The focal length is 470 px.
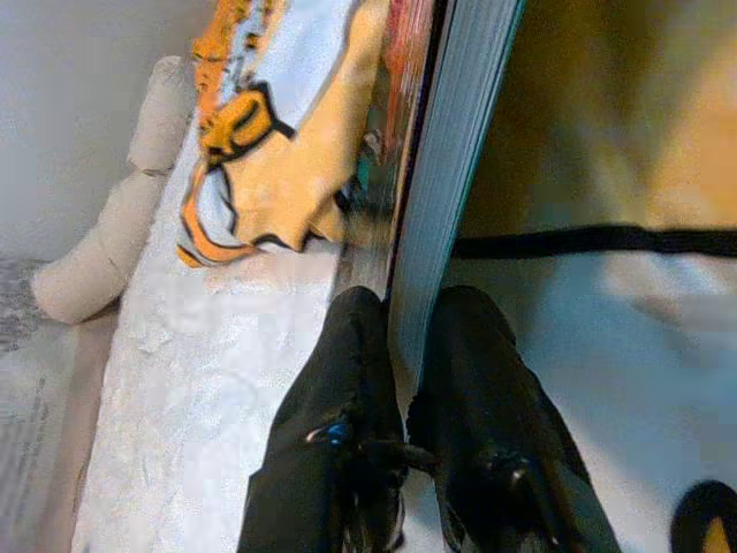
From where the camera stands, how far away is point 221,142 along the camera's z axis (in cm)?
29.2

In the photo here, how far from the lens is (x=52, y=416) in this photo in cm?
90.0

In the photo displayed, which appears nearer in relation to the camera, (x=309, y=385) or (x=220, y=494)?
(x=309, y=385)

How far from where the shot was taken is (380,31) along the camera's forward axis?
19.3cm

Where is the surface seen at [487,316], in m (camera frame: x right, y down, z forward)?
(0.020, 0.008, 0.077)

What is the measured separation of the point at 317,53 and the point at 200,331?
1.005 feet

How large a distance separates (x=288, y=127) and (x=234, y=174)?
0.064 metres

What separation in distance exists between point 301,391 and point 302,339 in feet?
0.655

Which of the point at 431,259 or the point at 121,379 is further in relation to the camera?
the point at 121,379

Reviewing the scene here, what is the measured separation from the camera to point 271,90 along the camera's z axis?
0.245 metres

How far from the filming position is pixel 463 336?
73 millimetres

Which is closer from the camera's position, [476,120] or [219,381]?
[476,120]

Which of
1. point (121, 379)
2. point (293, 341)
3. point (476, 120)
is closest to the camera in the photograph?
point (476, 120)

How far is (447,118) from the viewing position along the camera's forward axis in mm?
67

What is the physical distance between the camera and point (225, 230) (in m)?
0.307

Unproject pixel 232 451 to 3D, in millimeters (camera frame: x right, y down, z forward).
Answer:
(-90, 118, 301)

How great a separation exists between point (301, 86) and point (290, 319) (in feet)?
0.448

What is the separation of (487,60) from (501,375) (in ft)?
0.147

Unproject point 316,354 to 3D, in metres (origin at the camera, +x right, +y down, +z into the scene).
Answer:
(-0.009, 0.014, 0.076)

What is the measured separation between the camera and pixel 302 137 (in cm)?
22.5

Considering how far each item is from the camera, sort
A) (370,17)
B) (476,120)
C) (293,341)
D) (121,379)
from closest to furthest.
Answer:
(476,120) < (370,17) < (293,341) < (121,379)

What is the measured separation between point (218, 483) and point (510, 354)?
29.4 cm

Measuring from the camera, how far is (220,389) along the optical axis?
0.349m
